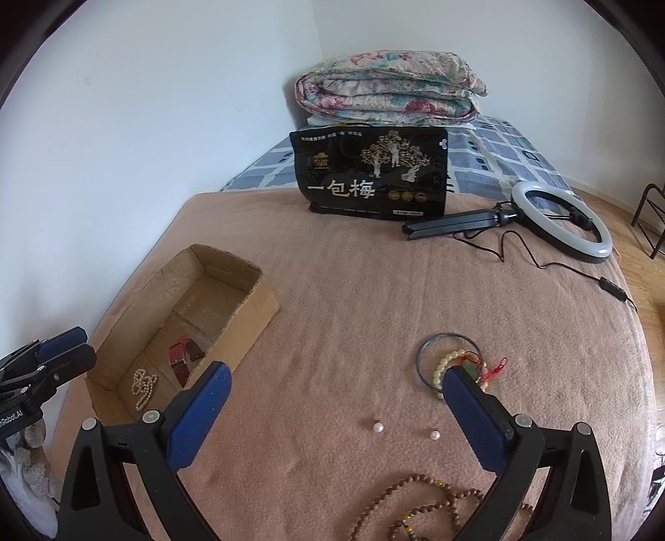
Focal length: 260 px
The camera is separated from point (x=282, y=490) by 18 cm.
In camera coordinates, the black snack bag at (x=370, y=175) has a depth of 35 cm.
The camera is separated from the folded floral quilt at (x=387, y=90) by 74 cm.
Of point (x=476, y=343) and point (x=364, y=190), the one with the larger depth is point (x=364, y=190).
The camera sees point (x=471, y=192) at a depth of 45 cm.
